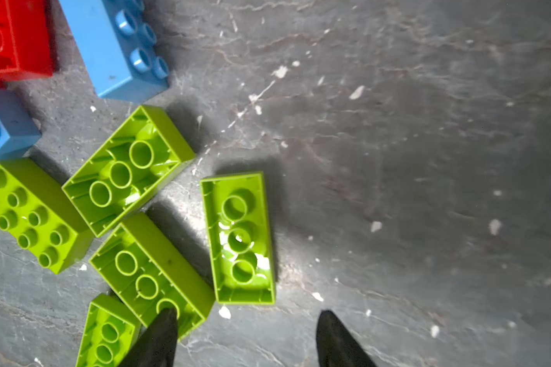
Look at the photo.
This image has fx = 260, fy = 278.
**Trimming the image from the top edge downward, which of the on-edge lime brick at pixel (234, 194) or the blue brick at pixel (102, 5) stays visible longer?**
the on-edge lime brick

**Turn the picture a full 360 degrees. Is the blue brick at pixel (102, 5) now to the left or right of the on-edge lime brick at pixel (234, 194)?**
left

**To crop the blue brick at pixel (102, 5) out of the photo while keeping the on-edge lime brick at pixel (234, 194), which edge should you trim from: bottom or top?**
top

**Scanning the photo from the right edge inward, does the on-edge lime brick at pixel (234, 194) show up earlier than the lime green studded plastic brick at pixel (32, 210)?**
yes

**With col = int(2 * x / width), which index would the lime green studded plastic brick at pixel (32, 210) get, column 1 or column 0?**
column 0

